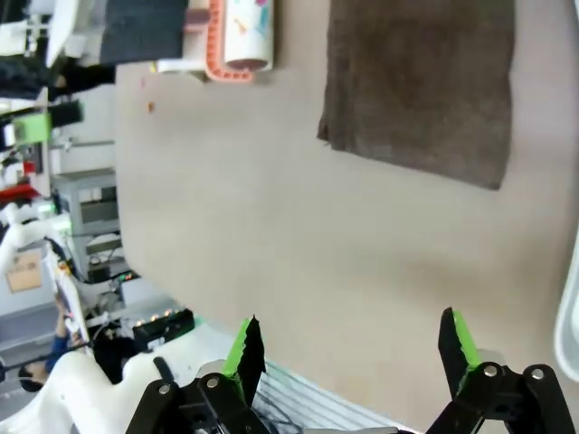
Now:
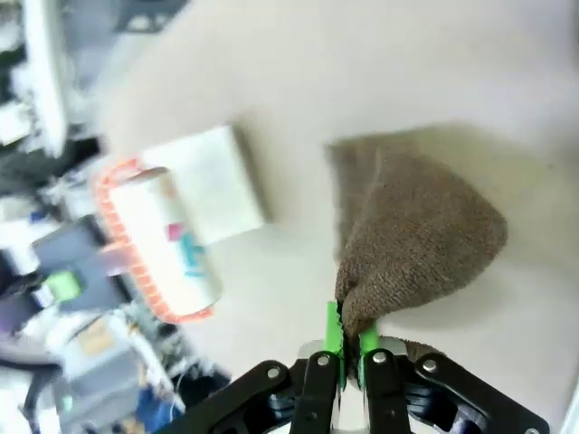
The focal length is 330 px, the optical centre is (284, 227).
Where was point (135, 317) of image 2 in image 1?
[70, 252]
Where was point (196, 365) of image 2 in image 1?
[115, 325]
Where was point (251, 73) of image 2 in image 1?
out of view
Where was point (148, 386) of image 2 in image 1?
[65, 333]
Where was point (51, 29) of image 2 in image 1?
out of view
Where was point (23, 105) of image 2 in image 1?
[22, 27]
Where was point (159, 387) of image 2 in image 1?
[75, 336]
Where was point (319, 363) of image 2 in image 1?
on the gripper
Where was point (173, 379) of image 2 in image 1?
[90, 330]
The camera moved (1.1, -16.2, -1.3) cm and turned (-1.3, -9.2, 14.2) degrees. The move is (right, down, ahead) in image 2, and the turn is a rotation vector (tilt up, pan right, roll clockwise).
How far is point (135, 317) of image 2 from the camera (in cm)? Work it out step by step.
Same point in image 1: (70, 252)
Lens distortion: too large to triangulate
Depth ~ 194.2 cm
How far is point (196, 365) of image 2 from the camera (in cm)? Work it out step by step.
Same point in image 1: (115, 325)
Lens distortion: too large to triangulate
Depth ~ 221.4 cm
